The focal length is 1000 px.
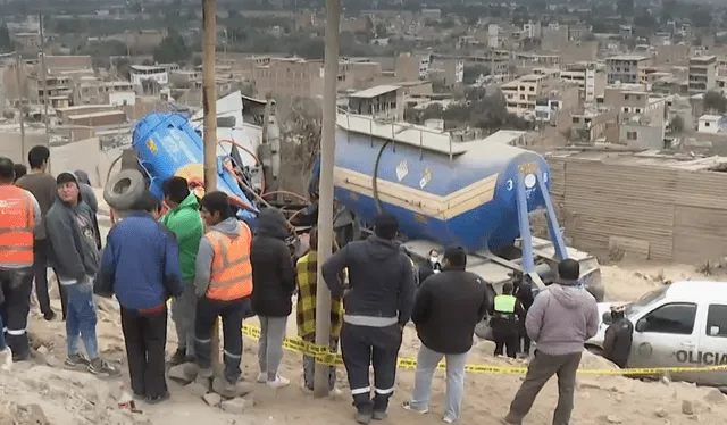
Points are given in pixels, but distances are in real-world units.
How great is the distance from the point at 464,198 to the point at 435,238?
0.86 m

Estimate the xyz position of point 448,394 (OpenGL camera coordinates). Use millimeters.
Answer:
(603, -1300, -7125)

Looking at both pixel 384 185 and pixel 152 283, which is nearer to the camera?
pixel 152 283

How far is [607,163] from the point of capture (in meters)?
20.6

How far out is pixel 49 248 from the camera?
7.02 m

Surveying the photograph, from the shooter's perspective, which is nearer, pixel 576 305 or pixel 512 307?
pixel 576 305

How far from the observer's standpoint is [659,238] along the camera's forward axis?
66.4 feet

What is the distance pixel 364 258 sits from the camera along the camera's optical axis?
6488mm

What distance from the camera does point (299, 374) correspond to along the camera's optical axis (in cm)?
816

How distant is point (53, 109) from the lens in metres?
59.7

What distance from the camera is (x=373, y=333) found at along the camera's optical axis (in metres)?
6.61

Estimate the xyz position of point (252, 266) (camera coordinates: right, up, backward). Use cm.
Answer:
(-78, -38, -707)

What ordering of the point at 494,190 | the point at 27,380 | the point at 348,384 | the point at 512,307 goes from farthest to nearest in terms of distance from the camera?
the point at 494,190, the point at 512,307, the point at 348,384, the point at 27,380

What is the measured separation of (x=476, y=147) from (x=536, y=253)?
70.0 inches

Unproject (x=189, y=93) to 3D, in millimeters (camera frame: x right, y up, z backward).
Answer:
(-12303, 8375, -70500)

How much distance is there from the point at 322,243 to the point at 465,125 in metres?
71.2

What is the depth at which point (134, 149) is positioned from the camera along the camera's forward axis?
1528 cm

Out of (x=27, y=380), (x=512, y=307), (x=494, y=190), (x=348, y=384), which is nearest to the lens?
(x=27, y=380)

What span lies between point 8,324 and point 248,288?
175 cm

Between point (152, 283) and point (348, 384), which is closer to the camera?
point (152, 283)

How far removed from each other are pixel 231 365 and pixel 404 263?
1508 mm

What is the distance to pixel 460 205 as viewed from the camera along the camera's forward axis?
13.5 m

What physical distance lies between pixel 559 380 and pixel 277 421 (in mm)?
2051
